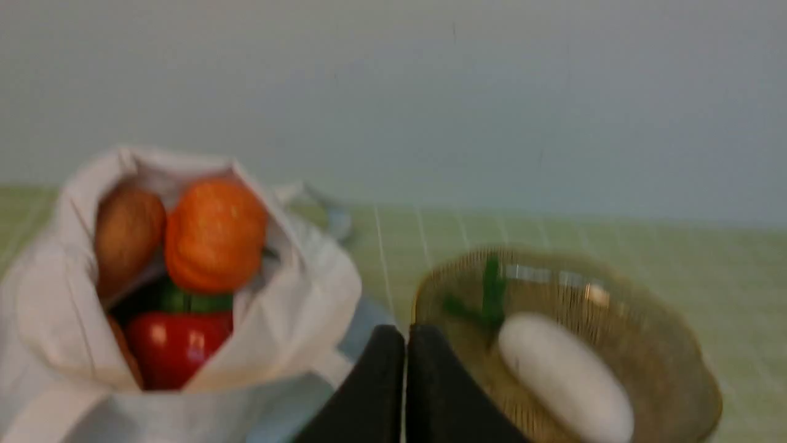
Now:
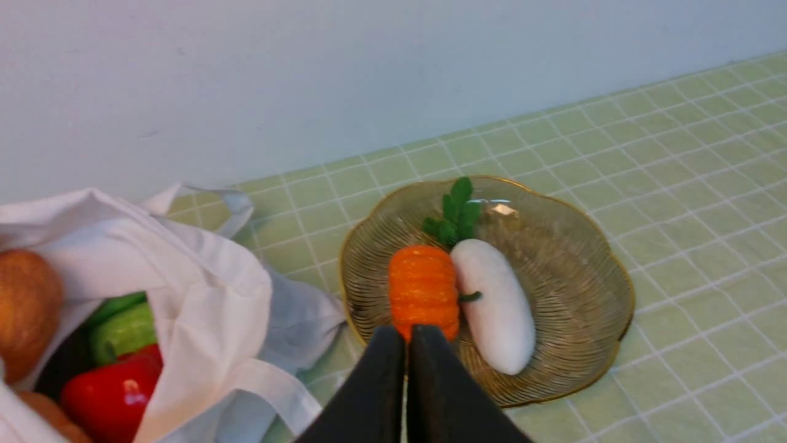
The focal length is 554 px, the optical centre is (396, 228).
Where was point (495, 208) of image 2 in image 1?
[584, 291]
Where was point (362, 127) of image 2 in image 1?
[467, 181]
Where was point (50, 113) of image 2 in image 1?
[200, 85]
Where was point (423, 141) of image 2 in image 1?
[520, 212]
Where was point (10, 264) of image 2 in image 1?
[133, 195]
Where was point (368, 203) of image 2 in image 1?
[454, 253]
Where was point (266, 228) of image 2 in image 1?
[354, 248]
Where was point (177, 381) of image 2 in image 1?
[242, 352]
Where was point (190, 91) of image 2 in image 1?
[326, 101]
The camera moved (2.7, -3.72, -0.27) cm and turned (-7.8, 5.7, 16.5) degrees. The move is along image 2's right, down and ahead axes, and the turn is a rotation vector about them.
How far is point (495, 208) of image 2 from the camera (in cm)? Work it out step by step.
In image 1: (584, 291)
Lens distortion: small
Without the rotation = (584, 291) rotated by (7.8, -5.7, -16.5) degrees = (524, 169)
Parallax in y = 169 - 208 = -39 px
Pixels from centre = 169 - 228 = -59 px
Depth = (focal length · move down - pixels from centre · move ahead) / parallax = (554 · (-3.72) - (-59) · (-0.27)) / (-39) = (-2060.88 - 15.93) / (-39) = -2076.81 / (-39) = 53.3 cm
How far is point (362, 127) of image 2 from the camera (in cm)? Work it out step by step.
In image 1: (467, 181)
Lens distortion: small
Without the rotation = (467, 181) rotated by (7.8, -5.7, -16.5) degrees = (386, 94)
Parallax in y = 94 - 127 = -33 px
Pixels from centre = 94 - 228 = -134 px
Depth = (focal length · move down - pixels from centre · move ahead) / parallax = (554 · (-3.72) - (-134) · (-0.27)) / (-33) = (-2060.88 - 36.18) / (-33) = -2097.06 / (-33) = 63.5 cm
